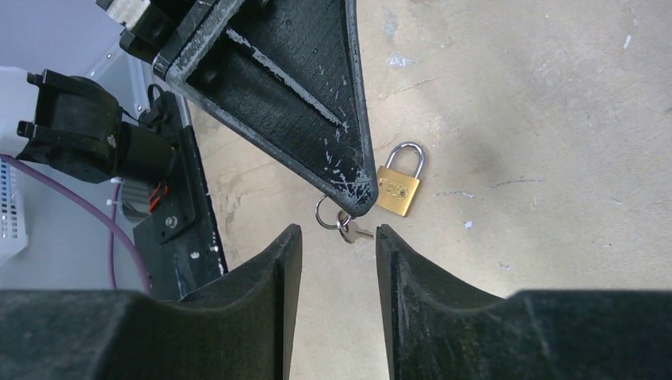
Estimate the camera's range to the point at <47, 252>. Answer in mm. 539 mm
Say the depth of the point at <309, 26>. Answer in mm. 116 mm
What's the distance between the point at <372, 106> and the point at <309, 26>? Answer in mm. 197 mm
Give the depth of the point at <120, 285> relative to the camera. Answer in mm. 430 mm
